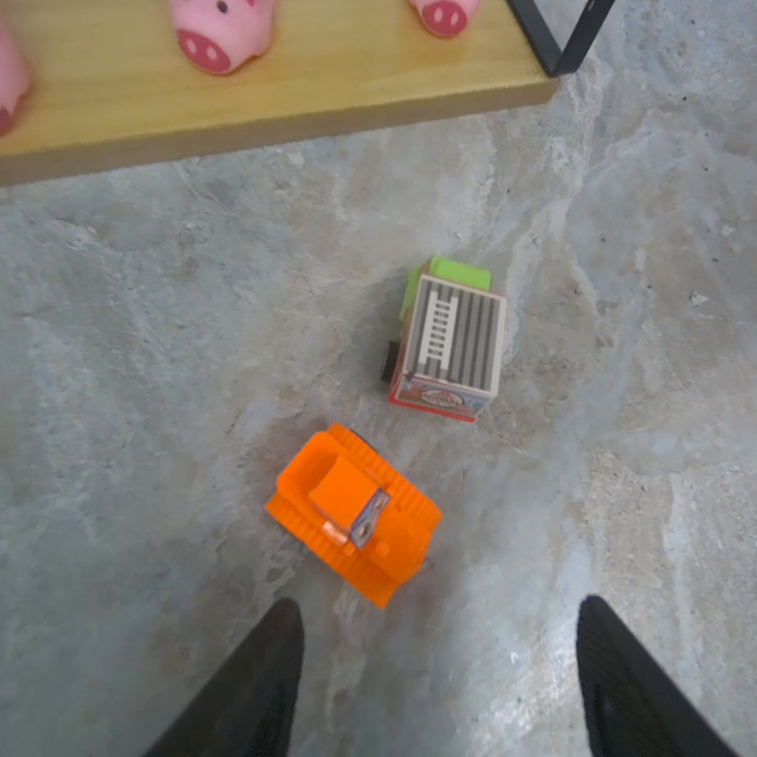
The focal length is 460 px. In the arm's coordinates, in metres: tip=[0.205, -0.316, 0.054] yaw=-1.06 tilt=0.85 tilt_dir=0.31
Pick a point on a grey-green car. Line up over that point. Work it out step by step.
Grey-green car: at (452, 340)
Going straight down, the gripper lands at: (403, 600)
Error right in the image ~ 0.005 m
Error up in the image ~ 0.062 m
Image right, in the arm's axes = (cos(yaw), sin(yaw)) = (cos(-1.06), sin(-1.06)) = (0.489, -0.872)
Image up, in the arm's axes = (-sin(yaw), cos(yaw)) = (0.872, 0.489)
Move = error right * image right + error up * image up = 0.005 * (0.489, -0.872) + 0.062 * (0.872, 0.489) = (0.057, 0.026) m
Goal = tip + move = (0.205, -0.316) + (0.057, 0.026) = (0.262, -0.290) m
Distance to move = sqrt(0.057**2 + 0.026**2) = 0.063 m
Lined up before the move (within 0.02 m)? 0.063 >= 0.02, so no
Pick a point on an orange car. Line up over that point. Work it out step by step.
Orange car: at (353, 514)
Going straight down, the gripper lands at: (403, 600)
Error right in the image ~ -0.018 m
Error up in the image ~ 0.021 m
Image right, in the arm's axes = (cos(yaw), sin(yaw)) = (cos(-1.06), sin(-1.06)) = (0.489, -0.872)
Image up, in the arm's axes = (-sin(yaw), cos(yaw)) = (0.872, 0.489)
Move = error right * image right + error up * image up = -0.018 * (0.489, -0.872) + 0.021 * (0.872, 0.489) = (0.010, 0.026) m
Goal = tip + move = (0.205, -0.316) + (0.010, 0.026) = (0.215, -0.290) m
Distance to move = sqrt(0.010**2 + 0.026**2) = 0.028 m
Lined up before the move (within 0.02 m)? 0.028 >= 0.02, so no
